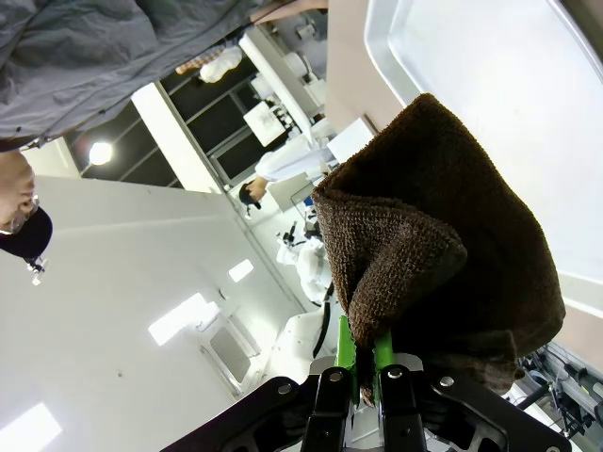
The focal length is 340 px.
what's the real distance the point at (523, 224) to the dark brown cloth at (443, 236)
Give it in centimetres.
4.8 cm.
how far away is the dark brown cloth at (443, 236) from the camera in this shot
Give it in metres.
0.105 m.
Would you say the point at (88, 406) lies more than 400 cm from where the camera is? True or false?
False.
